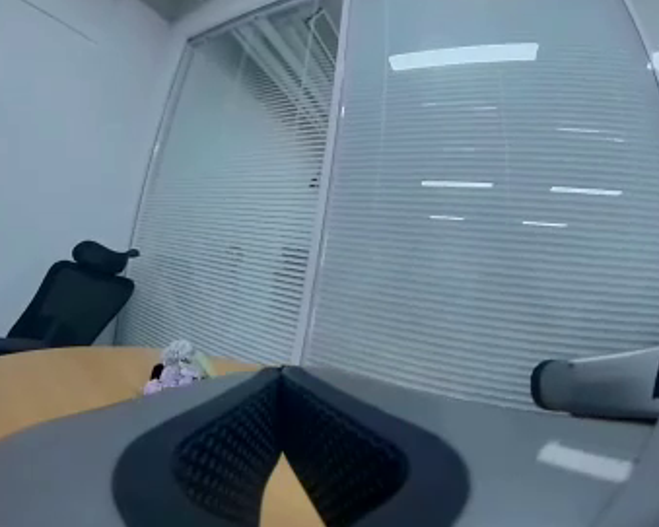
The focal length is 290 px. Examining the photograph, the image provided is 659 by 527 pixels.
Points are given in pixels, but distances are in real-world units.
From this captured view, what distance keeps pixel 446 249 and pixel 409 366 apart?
0.341 m

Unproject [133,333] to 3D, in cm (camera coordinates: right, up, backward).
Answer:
(-98.2, -38.6, -129.1)

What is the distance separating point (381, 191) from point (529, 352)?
2.019ft

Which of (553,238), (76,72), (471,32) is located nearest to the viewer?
(553,238)

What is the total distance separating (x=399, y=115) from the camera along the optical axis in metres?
0.900

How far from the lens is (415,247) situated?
2.805 ft

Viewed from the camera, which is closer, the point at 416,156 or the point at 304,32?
the point at 416,156

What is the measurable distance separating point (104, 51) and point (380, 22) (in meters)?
1.531

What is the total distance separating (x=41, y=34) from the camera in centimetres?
76.9

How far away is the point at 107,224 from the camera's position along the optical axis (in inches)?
52.90

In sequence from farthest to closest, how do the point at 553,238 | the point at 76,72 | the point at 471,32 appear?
the point at 76,72 → the point at 471,32 → the point at 553,238

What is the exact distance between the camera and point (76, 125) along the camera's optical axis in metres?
1.089

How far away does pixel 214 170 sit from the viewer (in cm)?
119.6

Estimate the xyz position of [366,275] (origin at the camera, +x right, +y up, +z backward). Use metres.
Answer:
(0.112, -0.036, -0.901)

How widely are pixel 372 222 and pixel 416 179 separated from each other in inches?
7.44

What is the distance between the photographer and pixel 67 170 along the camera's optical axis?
1.095 metres

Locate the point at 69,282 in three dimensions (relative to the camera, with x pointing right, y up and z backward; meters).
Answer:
(-1.127, -0.120, -0.994)

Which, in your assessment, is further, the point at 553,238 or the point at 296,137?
the point at 296,137

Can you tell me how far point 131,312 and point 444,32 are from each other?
1.880 metres

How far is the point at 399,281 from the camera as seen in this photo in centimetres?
86.3

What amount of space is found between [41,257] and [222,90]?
1273mm

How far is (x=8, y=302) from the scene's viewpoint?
0.922 metres

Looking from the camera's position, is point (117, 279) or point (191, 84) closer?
point (117, 279)
